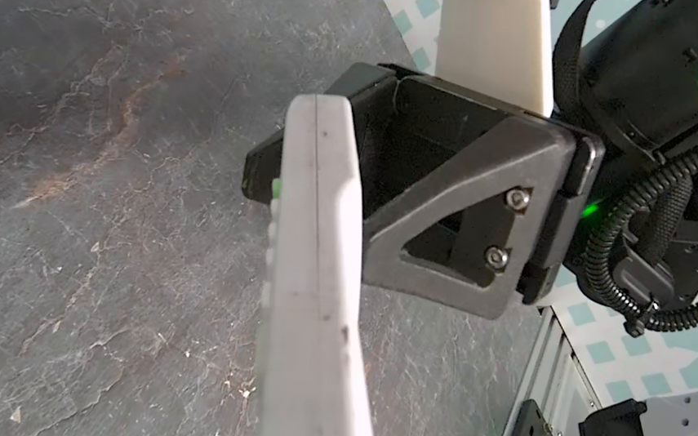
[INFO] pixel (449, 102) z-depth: 209 millimeters.
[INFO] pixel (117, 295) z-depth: 304 millimeters.
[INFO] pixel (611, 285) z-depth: 288 millimeters.
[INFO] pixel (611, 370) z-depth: 828 millimeters.
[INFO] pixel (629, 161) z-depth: 245 millimeters.
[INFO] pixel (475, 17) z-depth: 204 millimeters.
